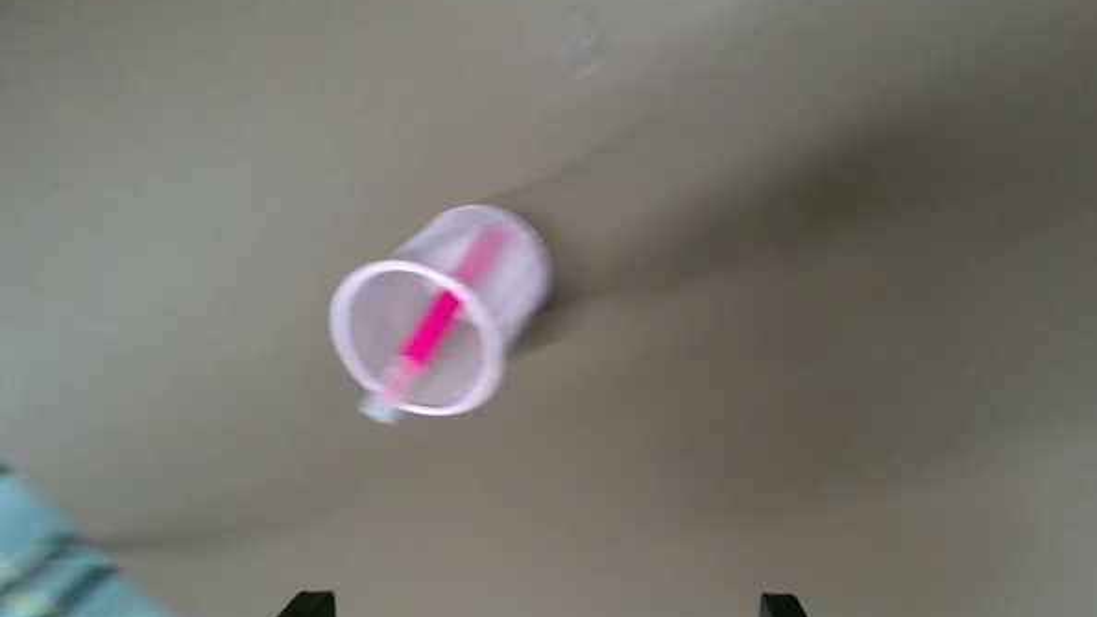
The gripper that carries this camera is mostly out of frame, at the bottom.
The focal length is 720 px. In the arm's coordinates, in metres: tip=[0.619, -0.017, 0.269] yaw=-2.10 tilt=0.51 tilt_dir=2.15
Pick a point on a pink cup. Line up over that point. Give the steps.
Pink cup: at (508, 265)
Where the gripper would land: (696, 200)
Error right in the picture ~ -0.093 m
Error up in the picture ~ -0.025 m
Picture right, in the arm's axes = (cos(yaw), sin(yaw)) = (cos(-2.10), sin(-2.10)) = (-0.505, -0.863)
Picture up, in the arm's axes = (-sin(yaw), cos(yaw)) = (0.863, -0.505)
Move = error right * picture right + error up * picture up = -0.093 * (-0.505, -0.863) + (-0.025) * (0.863, -0.505) = (0.025, 0.093) m
Goal = tip + move = (0.619, -0.017) + (0.025, 0.093) = (0.644, 0.076) m
Length of the move = sqrt(0.025**2 + 0.093**2) = 0.096 m
Lined up already (within 0.02 m)? 0.096 >= 0.02, so no
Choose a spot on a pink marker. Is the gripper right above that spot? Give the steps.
Pink marker: at (436, 327)
Where the gripper would land: (696, 200)
Error right in the picture ~ -0.131 m
Error up in the picture ~ -0.059 m
Picture right, in the arm's axes = (cos(yaw), sin(yaw)) = (cos(-2.10), sin(-2.10)) = (-0.505, -0.863)
Picture up, in the arm's axes = (-sin(yaw), cos(yaw)) = (0.863, -0.505)
Move = error right * picture right + error up * picture up = -0.131 * (-0.505, -0.863) + (-0.059) * (0.863, -0.505) = (0.015, 0.143) m
Goal = tip + move = (0.619, -0.017) + (0.015, 0.143) = (0.634, 0.126) m
Length of the move = sqrt(0.015**2 + 0.143**2) = 0.144 m
Lined up (within 0.02 m)? 0.144 >= 0.02, so no
